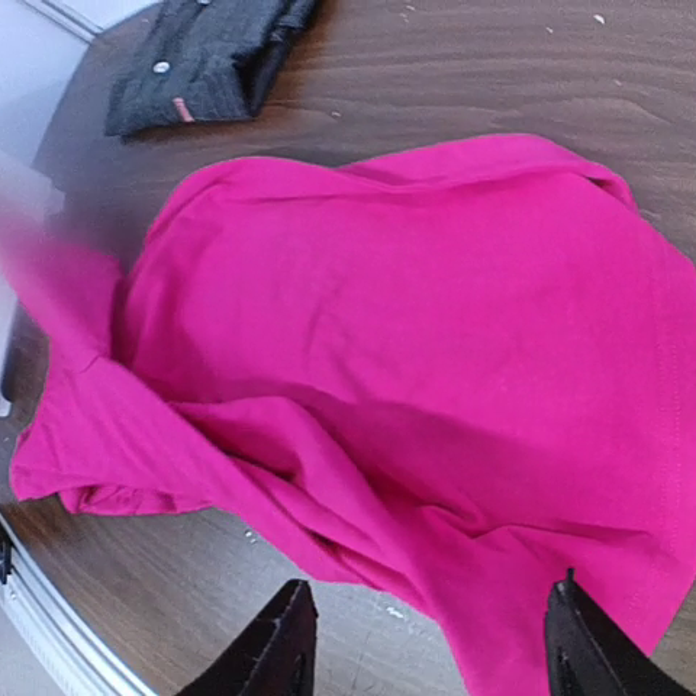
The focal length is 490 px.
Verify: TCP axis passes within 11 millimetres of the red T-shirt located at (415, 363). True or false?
False.

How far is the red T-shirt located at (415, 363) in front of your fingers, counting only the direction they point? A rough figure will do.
6 inches.

